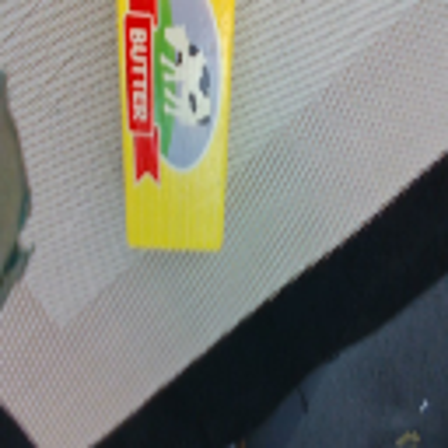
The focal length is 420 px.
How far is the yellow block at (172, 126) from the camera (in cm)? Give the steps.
Real size ≈ 3.1 cm
Edges: (124, 126), (225, 126)
Apparent size = 225 - 124 = 101 px
Distance = focal length * real size / apparent size = 420 * 3.1 / 101 = 12.9 cm
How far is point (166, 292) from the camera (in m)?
0.167
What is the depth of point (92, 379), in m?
0.177
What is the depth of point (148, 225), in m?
0.143
